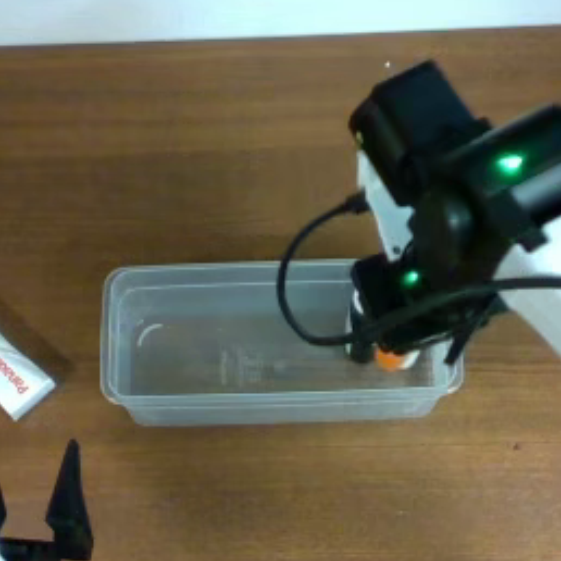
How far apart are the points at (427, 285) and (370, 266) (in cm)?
5.9
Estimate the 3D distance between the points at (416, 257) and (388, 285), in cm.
4.6
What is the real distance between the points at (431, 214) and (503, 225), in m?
0.044
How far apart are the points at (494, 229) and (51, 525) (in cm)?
38.7
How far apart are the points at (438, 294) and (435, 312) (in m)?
0.028
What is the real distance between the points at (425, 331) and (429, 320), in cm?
0.8
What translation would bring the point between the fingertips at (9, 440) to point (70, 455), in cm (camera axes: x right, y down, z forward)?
5.1, 0.9, -2.0
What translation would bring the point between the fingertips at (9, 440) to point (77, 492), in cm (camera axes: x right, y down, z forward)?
5.4, 3.8, -1.1
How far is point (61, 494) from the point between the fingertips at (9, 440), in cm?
7.8
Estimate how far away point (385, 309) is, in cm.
65.2
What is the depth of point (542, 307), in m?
0.486
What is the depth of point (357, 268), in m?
0.658
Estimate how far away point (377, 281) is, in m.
0.657
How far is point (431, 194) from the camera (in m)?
0.496
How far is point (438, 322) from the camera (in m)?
0.653
